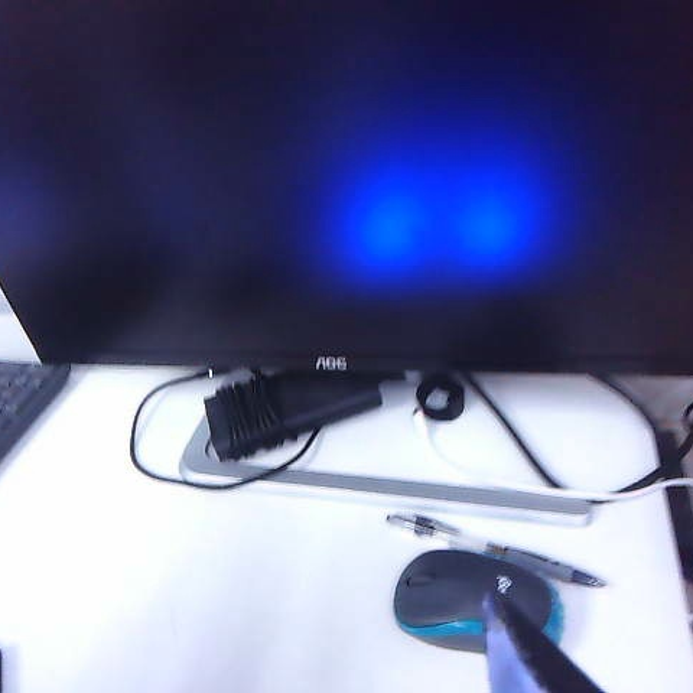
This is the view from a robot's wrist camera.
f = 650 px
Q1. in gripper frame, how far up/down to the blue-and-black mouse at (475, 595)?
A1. 23.9 cm down

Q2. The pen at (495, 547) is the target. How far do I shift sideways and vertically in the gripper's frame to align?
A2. 13.5 cm to the right, 25.6 cm down

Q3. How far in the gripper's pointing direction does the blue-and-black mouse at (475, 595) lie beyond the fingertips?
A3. around 18.7 cm

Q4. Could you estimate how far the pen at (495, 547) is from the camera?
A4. around 42.9 cm

